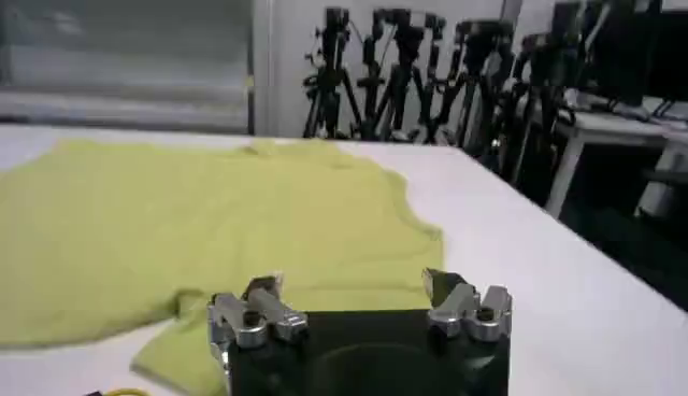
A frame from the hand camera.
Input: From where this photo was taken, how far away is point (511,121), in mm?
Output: around 1349mm
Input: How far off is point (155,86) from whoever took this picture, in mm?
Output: around 1372mm
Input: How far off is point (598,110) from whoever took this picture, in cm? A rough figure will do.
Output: around 160cm
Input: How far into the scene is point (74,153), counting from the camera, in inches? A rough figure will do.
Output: around 21in
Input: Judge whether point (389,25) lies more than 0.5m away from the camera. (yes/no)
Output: yes
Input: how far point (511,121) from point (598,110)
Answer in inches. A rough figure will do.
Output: around 23in
